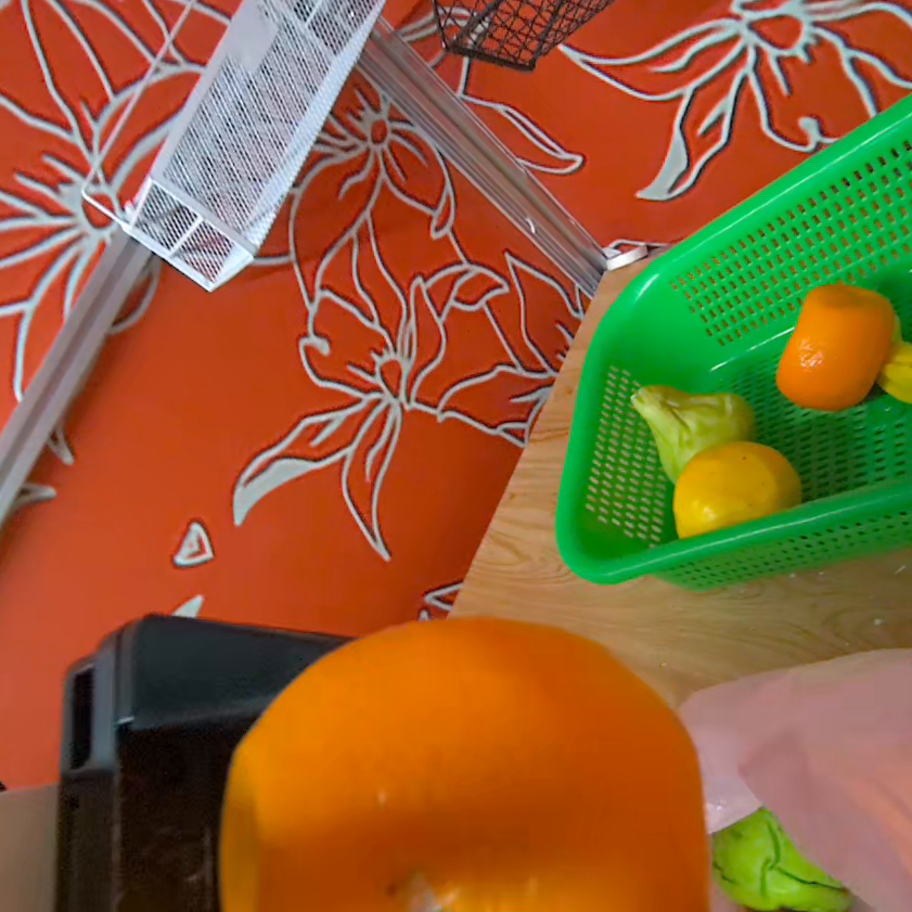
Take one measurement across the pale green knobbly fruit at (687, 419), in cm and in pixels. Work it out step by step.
True size ≈ 6.2 cm
Edge pixels: (653, 437), (735, 396)
Size in pixels = √((735 - 653)² + (437 - 396)²) = 92 px
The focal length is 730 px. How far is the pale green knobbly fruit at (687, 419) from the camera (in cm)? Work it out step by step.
Depth = focal length · true size / size in pixels = 730 · 6.2 / 92 = 49.2 cm
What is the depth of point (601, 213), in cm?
79.5
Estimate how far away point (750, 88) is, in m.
0.581
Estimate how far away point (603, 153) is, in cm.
71.7
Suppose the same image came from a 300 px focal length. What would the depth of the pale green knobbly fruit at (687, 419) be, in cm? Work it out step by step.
Depth = focal length · true size / size in pixels = 300 · 6.2 / 92 = 20.2 cm
